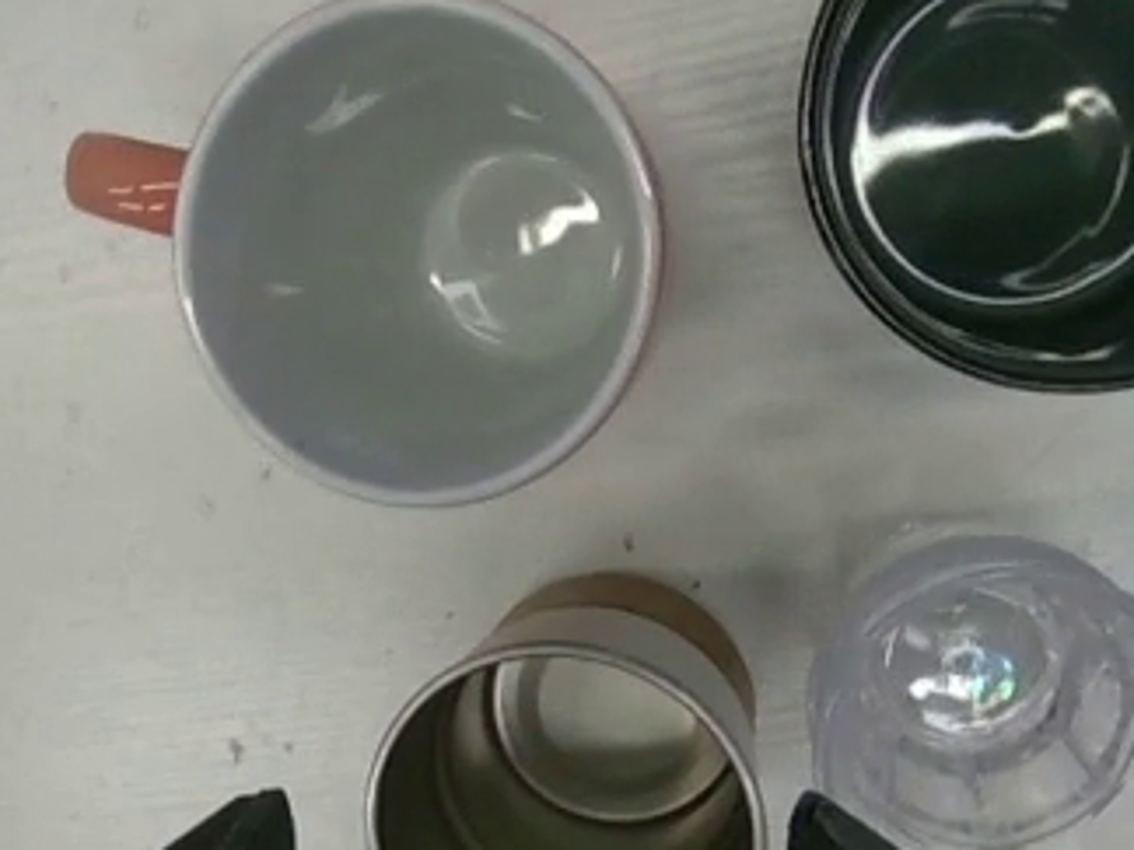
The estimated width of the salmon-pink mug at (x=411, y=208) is 0.079 m.
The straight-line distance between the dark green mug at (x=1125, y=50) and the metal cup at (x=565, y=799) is 0.208 m.
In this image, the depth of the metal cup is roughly 0.348 m.
